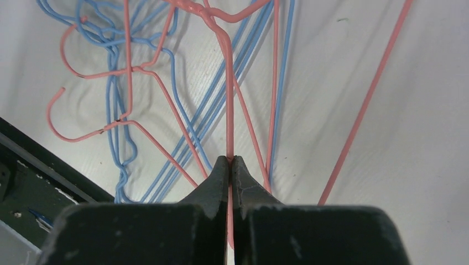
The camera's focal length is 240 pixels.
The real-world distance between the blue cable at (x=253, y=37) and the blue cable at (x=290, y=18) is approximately 37 mm.
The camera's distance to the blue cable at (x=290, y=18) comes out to 216 mm.
